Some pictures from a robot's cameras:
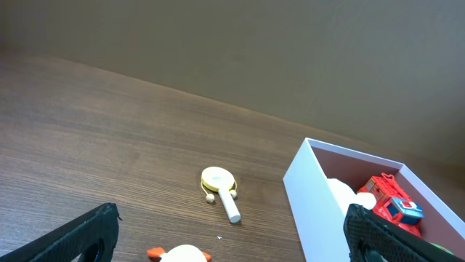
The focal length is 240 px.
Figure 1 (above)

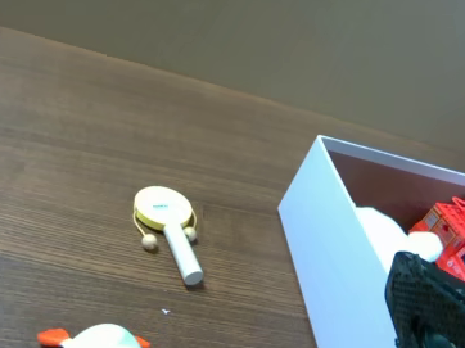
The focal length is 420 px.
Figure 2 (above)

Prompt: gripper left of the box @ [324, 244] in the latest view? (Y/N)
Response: Y

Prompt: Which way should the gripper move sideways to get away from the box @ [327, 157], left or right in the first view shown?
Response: Left

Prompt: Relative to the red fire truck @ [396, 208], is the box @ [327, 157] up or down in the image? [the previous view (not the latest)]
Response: Up

